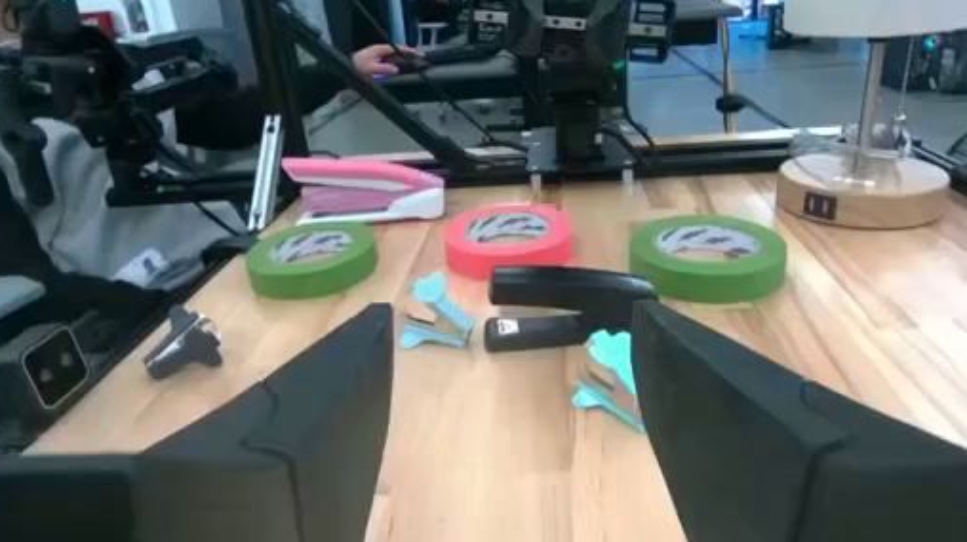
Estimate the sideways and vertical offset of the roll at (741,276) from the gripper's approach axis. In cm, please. right by 19.5 centimetres and down by 14.0 centimetres
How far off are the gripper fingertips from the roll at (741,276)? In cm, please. 39.5 centimetres
